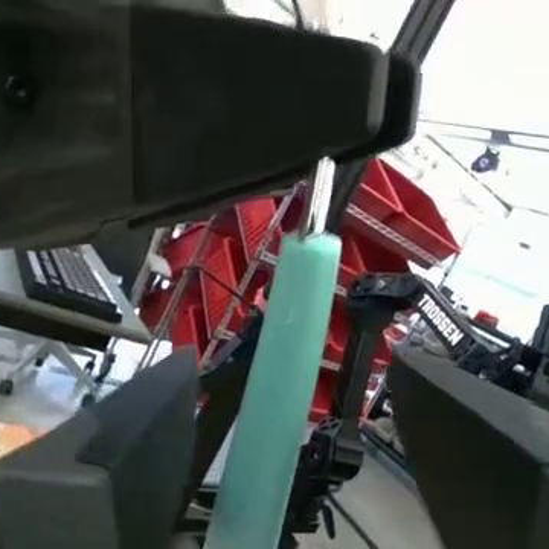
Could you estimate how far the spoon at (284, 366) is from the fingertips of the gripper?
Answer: 30mm
